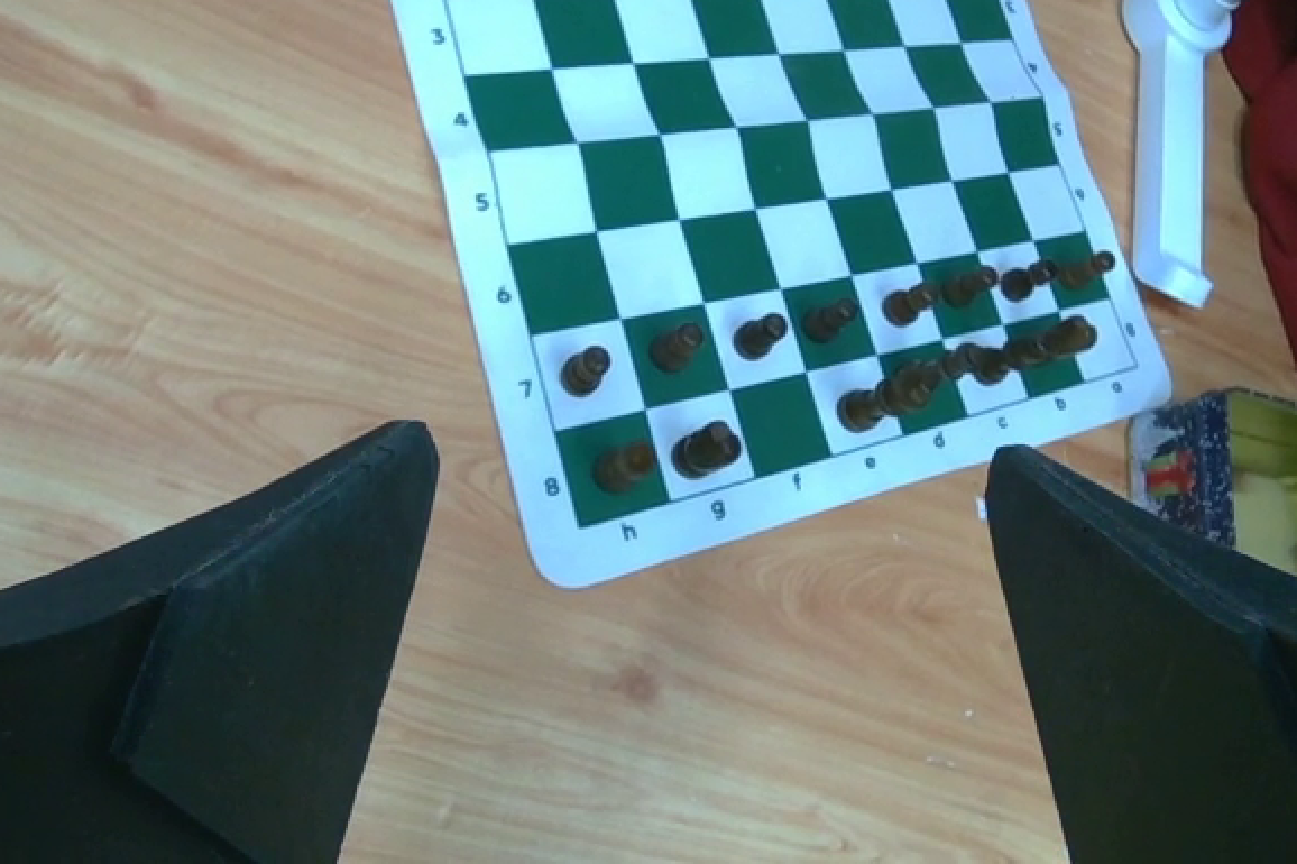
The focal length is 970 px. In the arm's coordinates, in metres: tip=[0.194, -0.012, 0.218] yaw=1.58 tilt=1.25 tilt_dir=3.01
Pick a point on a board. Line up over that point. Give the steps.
Board: pixel (732, 180)
Going straight down, the gripper lands at: (477, 581)
Offset right in the picture: about 0.091 m
Offset up in the picture: about 0.173 m
Picture right, in the arm's axes = (cos(yaw), sin(yaw)) = (cos(1.58), sin(1.58)) = (-0.009, 1.000)
Picture up, in the arm's axes = (-sin(yaw), cos(yaw)) = (-1.000, -0.009)
Move = offset right * picture right + offset up * picture up = 0.091 * (-0.009, 1.000) + 0.173 * (-1.000, -0.009) = (-0.174, 0.089) m
Target = tip + move = (0.194, -0.012) + (-0.174, 0.089) = (0.020, 0.077) m
Length of the move = sqrt((-0.174)^2 + 0.089^2) = 0.195 m
Lined up before moving (within 0.02 m)? 0.195 >= 0.02, so no
